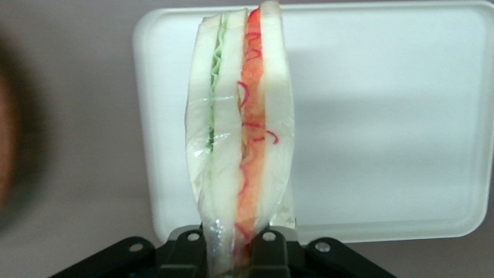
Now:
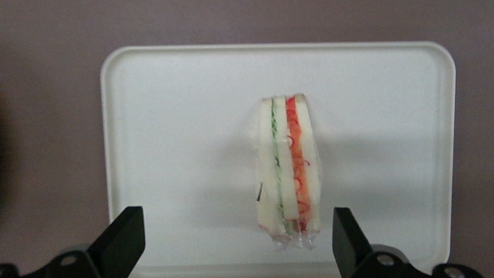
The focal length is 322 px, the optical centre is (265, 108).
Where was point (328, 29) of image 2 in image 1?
out of view
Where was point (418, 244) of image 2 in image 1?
[454, 204]
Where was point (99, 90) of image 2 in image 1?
[133, 56]
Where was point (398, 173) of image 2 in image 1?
[439, 136]
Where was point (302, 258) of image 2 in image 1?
[342, 219]
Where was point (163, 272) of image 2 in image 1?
hidden
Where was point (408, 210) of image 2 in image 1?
[447, 171]
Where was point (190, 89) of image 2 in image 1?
hidden
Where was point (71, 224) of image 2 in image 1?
[113, 191]
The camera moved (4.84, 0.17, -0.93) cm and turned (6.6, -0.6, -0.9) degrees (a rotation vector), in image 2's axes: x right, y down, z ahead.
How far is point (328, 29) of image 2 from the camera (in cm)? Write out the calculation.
Match in image 1: out of view, so can't triangulate
Estimated depth ≈ 34.4 cm
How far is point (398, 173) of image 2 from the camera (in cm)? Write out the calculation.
Match in image 1: (439, 136)
Lens distortion: small
Without the rotation = (439, 136) rotated by (-6.6, 0.6, 0.9) degrees = (446, 177)
Shift in x = 446 - 398 = 48 px
Pixels from centre = 446 - 265 = 181 px
Depth = (focal length * move right - pixels from centre * move ahead) / shift = (322 * 4.84 - 181 * (-0.93)) / 48 = (1558.48 - (-168.33)) / 48 = 1726.81 / 48 = 36.0 cm
